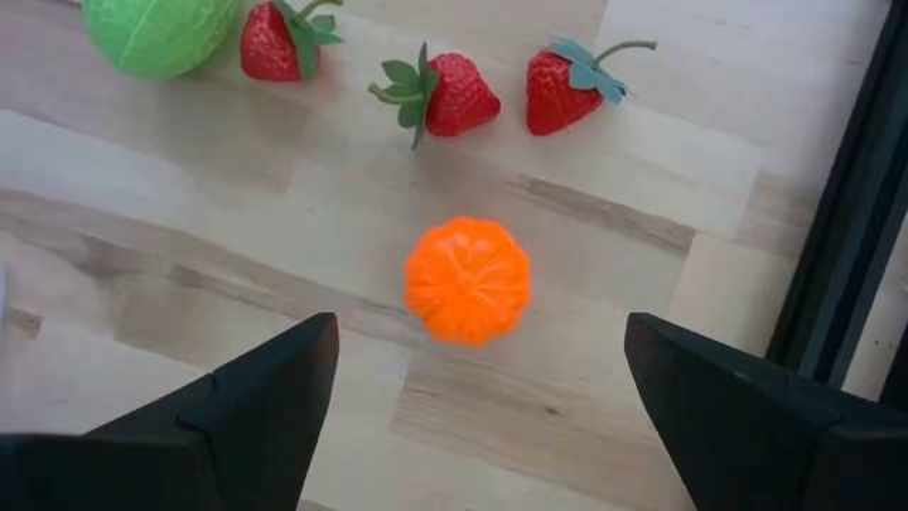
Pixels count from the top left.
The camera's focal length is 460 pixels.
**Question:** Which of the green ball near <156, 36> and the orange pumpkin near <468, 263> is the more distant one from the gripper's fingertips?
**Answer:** the green ball

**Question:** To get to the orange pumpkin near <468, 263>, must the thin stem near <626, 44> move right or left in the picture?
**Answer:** left

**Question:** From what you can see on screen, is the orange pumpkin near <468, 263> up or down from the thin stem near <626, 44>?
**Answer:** down

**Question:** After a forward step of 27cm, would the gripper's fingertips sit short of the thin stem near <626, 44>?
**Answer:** no

